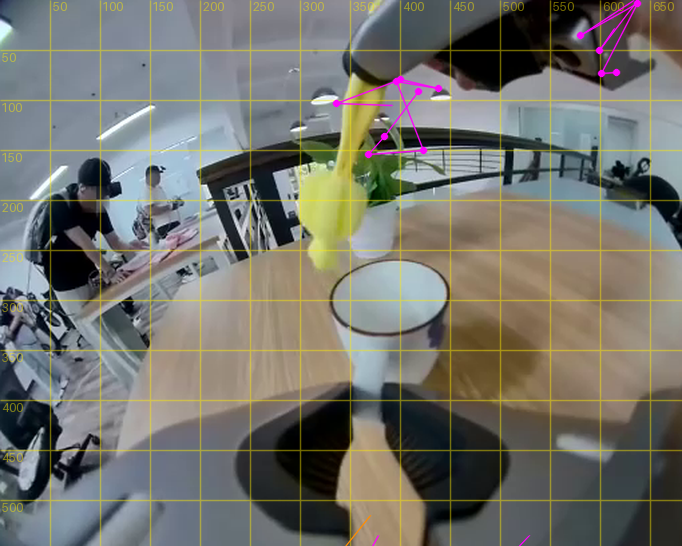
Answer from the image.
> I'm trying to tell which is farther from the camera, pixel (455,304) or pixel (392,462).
pixel (455,304)
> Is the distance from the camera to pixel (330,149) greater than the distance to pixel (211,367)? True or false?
True
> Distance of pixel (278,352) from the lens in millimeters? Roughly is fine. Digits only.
228
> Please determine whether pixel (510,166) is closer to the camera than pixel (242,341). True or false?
False
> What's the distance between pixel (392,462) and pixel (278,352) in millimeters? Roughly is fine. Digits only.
167
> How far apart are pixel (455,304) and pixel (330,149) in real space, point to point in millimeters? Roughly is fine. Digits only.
291
